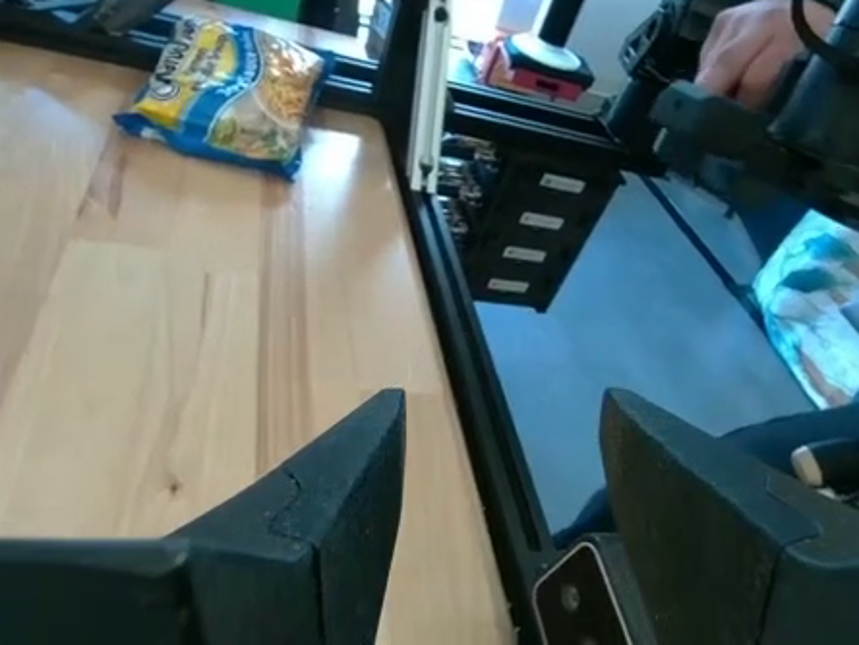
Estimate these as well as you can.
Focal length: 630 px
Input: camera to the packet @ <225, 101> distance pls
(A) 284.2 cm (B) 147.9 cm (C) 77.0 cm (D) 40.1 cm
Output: (D) 40.1 cm
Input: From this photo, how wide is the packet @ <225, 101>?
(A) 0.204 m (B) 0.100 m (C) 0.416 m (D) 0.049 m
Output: (B) 0.100 m
